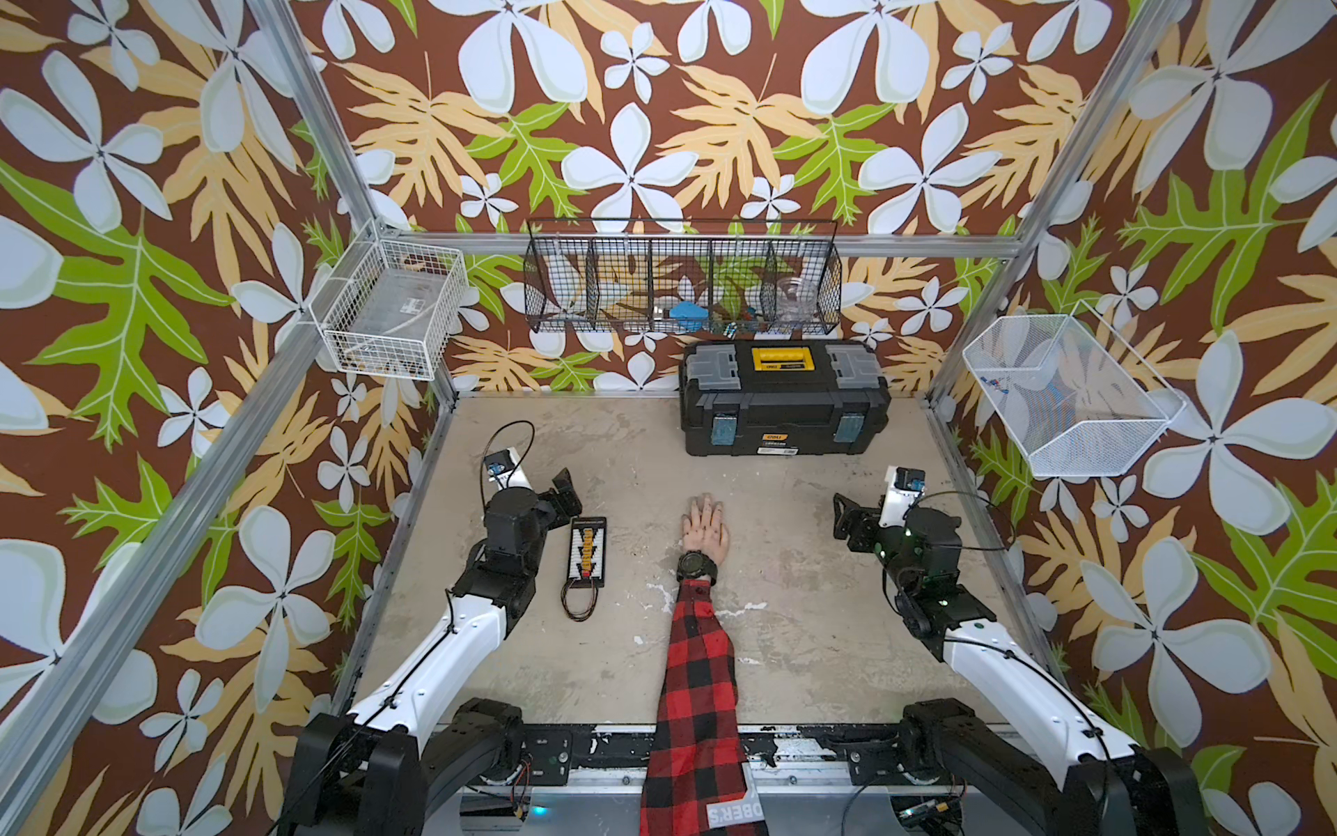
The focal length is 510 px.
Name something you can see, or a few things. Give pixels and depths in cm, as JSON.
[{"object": "black deli toolbox", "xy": [738, 398], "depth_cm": 98.7}, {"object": "black wire basket", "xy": [633, 274], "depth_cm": 100.5}]
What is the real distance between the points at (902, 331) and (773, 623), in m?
0.705
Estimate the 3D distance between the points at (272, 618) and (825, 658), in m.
0.832
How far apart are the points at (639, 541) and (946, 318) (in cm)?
80.8
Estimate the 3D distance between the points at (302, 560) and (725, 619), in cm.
67.0
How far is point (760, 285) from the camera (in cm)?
100.1
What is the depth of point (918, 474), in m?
0.720
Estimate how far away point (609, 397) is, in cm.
125.2
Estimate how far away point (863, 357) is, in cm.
106.2
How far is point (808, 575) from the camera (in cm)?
95.0
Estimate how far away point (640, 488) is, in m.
1.065
